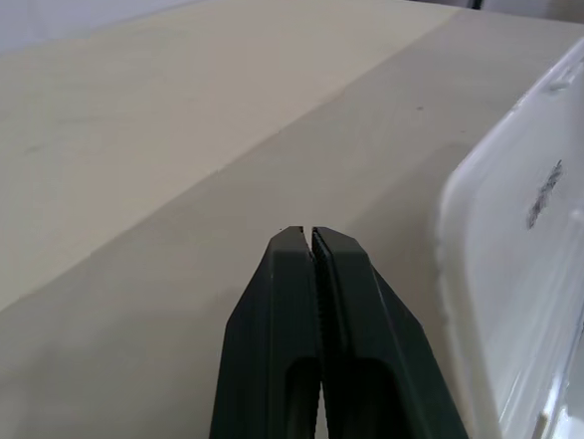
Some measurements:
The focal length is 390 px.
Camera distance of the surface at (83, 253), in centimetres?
The surface at (83, 253) sits about 18.7 cm away.

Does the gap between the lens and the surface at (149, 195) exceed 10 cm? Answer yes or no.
yes

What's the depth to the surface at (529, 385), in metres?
0.144 m or so.

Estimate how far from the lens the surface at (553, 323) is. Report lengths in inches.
6.5 in from the camera.

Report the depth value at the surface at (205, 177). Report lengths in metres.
It's 0.239 m away.

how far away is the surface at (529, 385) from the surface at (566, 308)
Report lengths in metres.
My estimate is 0.050 m.

